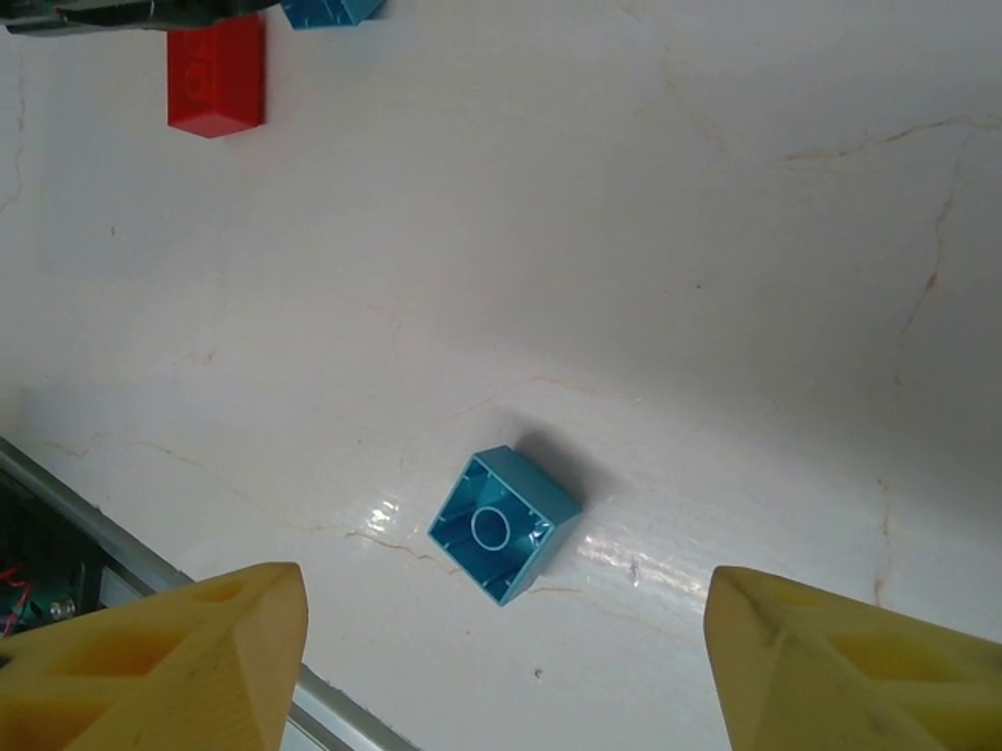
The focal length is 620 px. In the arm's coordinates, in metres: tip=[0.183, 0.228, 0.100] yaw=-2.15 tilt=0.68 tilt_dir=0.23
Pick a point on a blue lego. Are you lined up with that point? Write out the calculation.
Blue lego: pixel (503, 523)
Going straight down, the gripper lands at: (667, 492)
Gap right in the image ≈ -0.044 m
Gap up in the image ≈ -0.011 m
Image right, in the arm's axes = (cos(yaw), sin(yaw)) = (cos(-2.15), sin(-2.15)) = (-0.547, -0.837)
Image up, in the arm's axes = (-sin(yaw), cos(yaw)) = (0.837, -0.547)
Move = gap right × image right + gap up × image up = -0.044 × (-0.547, -0.837) + (-0.011) × (0.837, -0.547) = (0.015, 0.043) m
Target = tip + move = (0.183, 0.228) + (0.015, 0.043) = (0.198, 0.271) m
Length of the move = √(0.015² + 0.043²) = 0.046 m
Lined up (within 0.02 m)? 0.046 ≥ 0.02, so no
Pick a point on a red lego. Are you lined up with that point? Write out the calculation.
Red lego: pixel (216, 61)
Going straight down, the gripper lands at: (667, 492)
Gap right in the image ≈ -0.166 m
Gap up in the image ≈ 0.150 m
Image right, in the arm's axes = (cos(yaw), sin(yaw)) = (cos(-2.15), sin(-2.15)) = (-0.547, -0.837)
Image up, in the arm's axes = (-sin(yaw), cos(yaw)) = (0.837, -0.547)
Move = gap right × image right + gap up × image up = -0.166 × (-0.547, -0.837) + 0.150 × (0.837, -0.547) = (0.216, 0.057) m
Target = tip + move = (0.183, 0.228) + (0.216, 0.057) = (0.399, 0.285) m
Length of the move = √(0.216² + 0.057²) = 0.223 m
Lined up (within 0.02 m)? 0.223 ≥ 0.02, so no
